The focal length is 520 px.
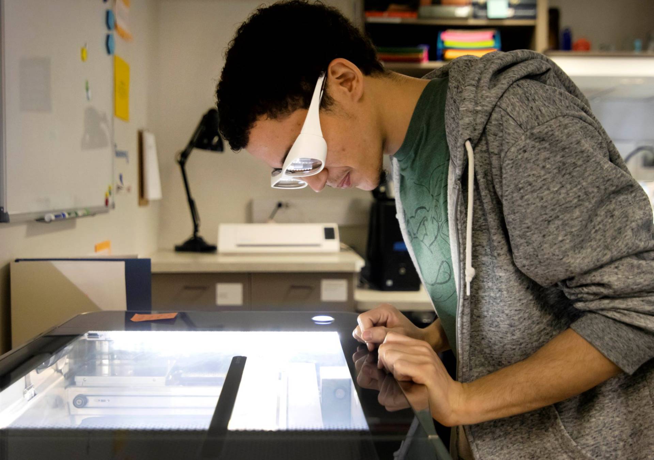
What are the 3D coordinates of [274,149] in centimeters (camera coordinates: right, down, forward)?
(-9, -13, 85)

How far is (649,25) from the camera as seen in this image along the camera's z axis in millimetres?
2805

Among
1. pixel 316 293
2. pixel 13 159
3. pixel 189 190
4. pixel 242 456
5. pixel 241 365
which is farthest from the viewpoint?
pixel 189 190

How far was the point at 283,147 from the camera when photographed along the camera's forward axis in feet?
2.75

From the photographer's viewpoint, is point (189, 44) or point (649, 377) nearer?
point (649, 377)

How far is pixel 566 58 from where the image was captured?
8.09 ft

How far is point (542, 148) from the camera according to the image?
24.8 inches

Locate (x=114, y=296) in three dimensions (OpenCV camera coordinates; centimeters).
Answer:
(-44, 14, 109)

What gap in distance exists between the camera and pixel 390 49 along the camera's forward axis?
2.46 metres

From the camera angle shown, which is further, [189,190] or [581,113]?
[189,190]

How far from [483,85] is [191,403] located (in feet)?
1.77

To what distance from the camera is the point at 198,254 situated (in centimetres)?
235

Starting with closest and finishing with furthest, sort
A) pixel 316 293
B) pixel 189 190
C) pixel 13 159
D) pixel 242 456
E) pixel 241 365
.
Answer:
pixel 242 456 < pixel 241 365 < pixel 13 159 < pixel 316 293 < pixel 189 190

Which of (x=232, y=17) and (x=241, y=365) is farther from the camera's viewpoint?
(x=232, y=17)

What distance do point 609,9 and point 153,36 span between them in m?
2.41

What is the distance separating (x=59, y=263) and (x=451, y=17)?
2.09 meters

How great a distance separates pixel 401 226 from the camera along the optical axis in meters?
1.01

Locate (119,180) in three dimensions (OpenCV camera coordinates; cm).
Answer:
(-82, -19, 205)

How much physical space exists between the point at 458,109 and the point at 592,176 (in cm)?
19

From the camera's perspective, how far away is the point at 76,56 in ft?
4.93

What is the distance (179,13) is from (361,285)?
5.55ft

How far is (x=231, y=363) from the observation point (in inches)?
25.7

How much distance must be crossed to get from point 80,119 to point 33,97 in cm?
32
